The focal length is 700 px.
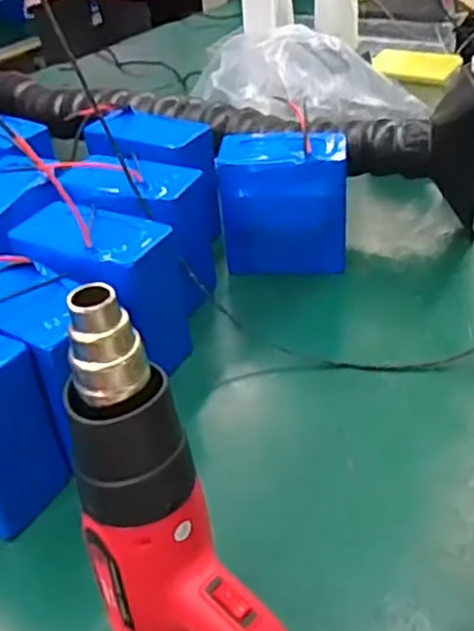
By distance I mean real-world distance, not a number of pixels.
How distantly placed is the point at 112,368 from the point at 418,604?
0.953ft

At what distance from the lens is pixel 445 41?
1423mm

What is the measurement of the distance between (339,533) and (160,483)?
216mm

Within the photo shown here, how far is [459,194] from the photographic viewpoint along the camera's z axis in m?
0.818

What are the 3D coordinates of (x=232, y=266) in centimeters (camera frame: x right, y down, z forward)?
(-0.4, -5.7, 82.5)

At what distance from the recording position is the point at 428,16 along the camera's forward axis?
5.112 feet

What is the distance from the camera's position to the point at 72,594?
1.717ft

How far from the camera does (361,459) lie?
0.594 metres

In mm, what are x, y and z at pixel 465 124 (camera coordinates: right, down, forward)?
(255, -213, 769)

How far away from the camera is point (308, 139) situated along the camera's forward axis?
74.7cm

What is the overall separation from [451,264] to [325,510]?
0.393m

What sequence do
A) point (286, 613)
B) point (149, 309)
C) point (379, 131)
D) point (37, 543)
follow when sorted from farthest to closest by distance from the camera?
point (379, 131), point (149, 309), point (37, 543), point (286, 613)

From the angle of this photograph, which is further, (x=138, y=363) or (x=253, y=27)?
(x=253, y=27)

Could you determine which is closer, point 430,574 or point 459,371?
point 430,574

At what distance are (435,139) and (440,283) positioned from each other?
0.547 feet

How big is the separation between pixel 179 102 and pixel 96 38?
1907 mm

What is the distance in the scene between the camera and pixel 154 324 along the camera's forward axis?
657 millimetres

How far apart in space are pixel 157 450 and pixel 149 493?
24 mm

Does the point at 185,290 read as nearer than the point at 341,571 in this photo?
No

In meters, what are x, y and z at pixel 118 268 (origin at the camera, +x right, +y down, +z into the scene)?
(-0.099, -0.039, 0.601)

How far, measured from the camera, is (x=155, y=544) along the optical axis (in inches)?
15.19

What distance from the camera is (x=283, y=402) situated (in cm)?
65.2

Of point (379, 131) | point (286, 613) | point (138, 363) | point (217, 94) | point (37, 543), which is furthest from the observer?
point (217, 94)
